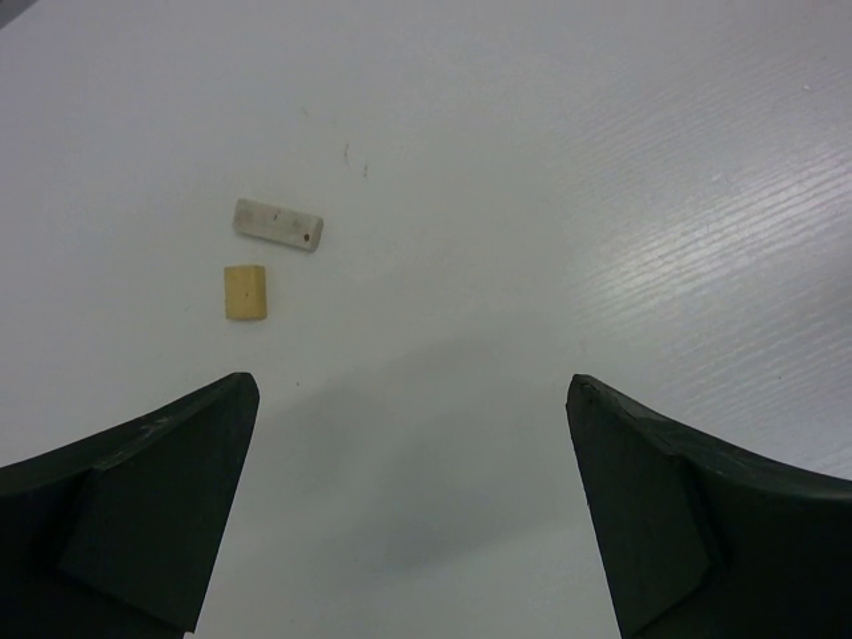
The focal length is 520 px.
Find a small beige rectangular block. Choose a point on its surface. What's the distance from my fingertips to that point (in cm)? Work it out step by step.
Where the fingertips would meet: pixel (409, 384), depth ≈ 14.9 cm
Small beige rectangular block: pixel (244, 280), depth ≈ 31.2 cm
Ahead = object depth − fingertip depth = 31.2 − 14.9 = 16.3 cm
Right of the fingertips ≈ -10.6 cm
Down from the fingertips ≈ -4.4 cm
Total distance = √(ahead² + right² + down²) = √(16.3² + (-10.6)² + (-4.4)²) = 19.9 cm
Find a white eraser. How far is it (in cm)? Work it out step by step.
Pixel: (258, 220)
Opposite edges: (273, 241), (281, 208)
Span in the image = √((281 − 273)² + (241 − 208)²) = 34 px
Physical span ≈ 2.0 cm
Depth = focal length × physical span ÷ span in the image = 520 × 2.0 ÷ 34 = 30.6 cm
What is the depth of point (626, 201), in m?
0.272
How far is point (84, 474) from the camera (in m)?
0.078
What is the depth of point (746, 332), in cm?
25.9
